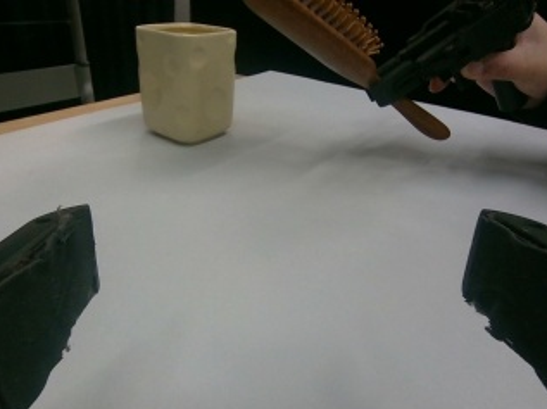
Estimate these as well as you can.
To separate the hairbrush at (321, 25) from the cup at (185, 50) by inserting the gripper between them, on which side of the cup at (185, 50) does it enter in the image, right or left?
Answer:
right
Suppose a toss meant for the cup at (185, 50) hit the hairbrush at (321, 25) instead. Did it go wide to the left or right of the target, as seen by the camera?
Answer:
right
